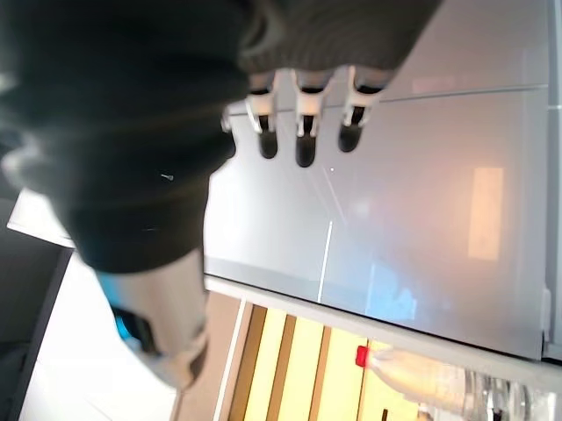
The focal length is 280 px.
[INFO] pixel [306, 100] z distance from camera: 15.3 cm
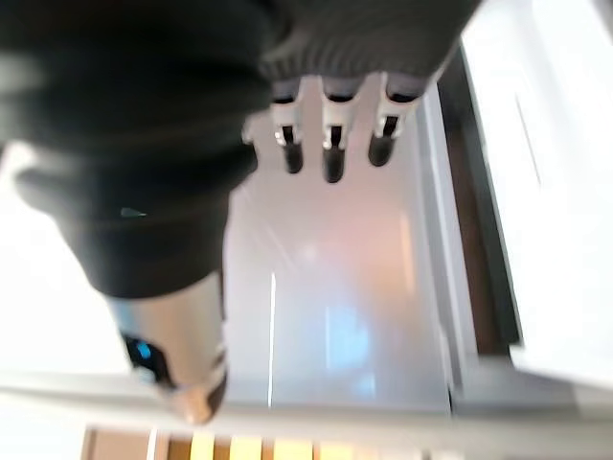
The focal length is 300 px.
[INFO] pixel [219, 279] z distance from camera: 8.3 cm
